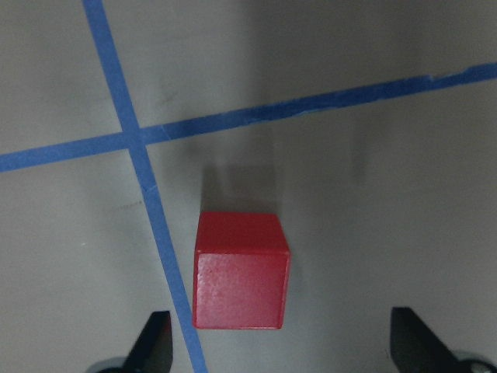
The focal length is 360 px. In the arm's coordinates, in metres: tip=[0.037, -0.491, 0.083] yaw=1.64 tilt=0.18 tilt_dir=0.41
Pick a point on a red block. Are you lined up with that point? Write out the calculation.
Red block: pixel (241, 272)
Where the gripper would land: (270, 280)
Gap right in the image ≈ -0.016 m
Gap up in the image ≈ 0.005 m
Image right, in the arm's axes = (cos(yaw), sin(yaw)) = (cos(1.64), sin(1.64)) = (-0.069, 0.998)
Image up, in the arm's axes = (-sin(yaw), cos(yaw)) = (-0.998, -0.069)
Move = gap right · image right + gap up · image up = -0.016 · (-0.069, 0.998) + 0.005 · (-0.998, -0.069) = (-0.004, -0.016) m
New position = tip + move = (0.037, -0.491) + (-0.004, -0.016) = (0.033, -0.507) m
Length of the move = √((-0.004)² + (-0.016)²) = 0.016 m
Lined up (within 0.02 m)? 0.016 < 0.02, so yes
